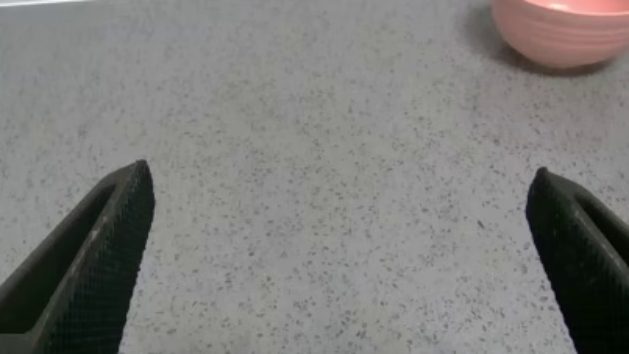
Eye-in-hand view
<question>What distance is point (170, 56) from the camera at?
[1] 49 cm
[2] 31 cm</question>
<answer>1</answer>
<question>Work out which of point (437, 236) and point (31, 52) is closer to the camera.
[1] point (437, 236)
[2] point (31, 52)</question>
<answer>1</answer>
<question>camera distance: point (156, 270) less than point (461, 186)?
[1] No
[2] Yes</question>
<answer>2</answer>
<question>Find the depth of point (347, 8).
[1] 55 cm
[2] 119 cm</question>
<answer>1</answer>
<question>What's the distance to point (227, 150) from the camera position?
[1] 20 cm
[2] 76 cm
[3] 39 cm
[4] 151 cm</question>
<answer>3</answer>
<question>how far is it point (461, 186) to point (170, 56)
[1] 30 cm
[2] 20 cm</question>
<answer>1</answer>
